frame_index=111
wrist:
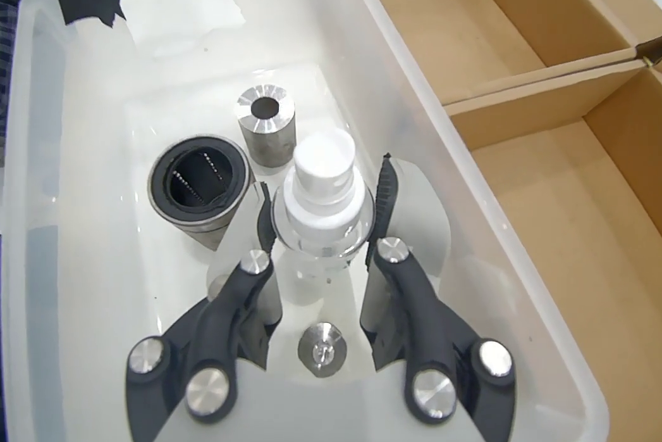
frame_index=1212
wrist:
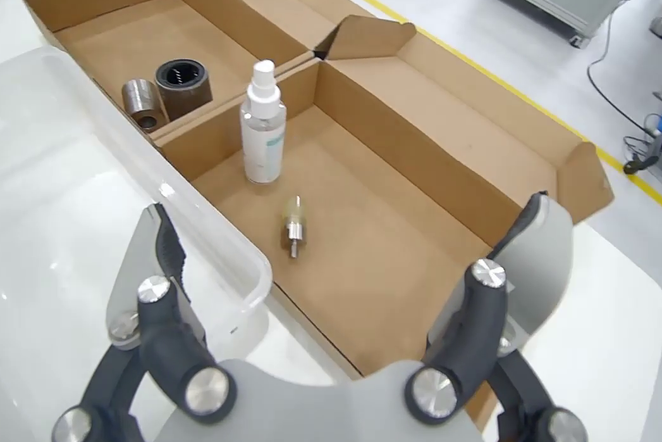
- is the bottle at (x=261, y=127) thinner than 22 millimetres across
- No.
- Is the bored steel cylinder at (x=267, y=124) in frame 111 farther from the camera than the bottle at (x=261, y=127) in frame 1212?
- No.
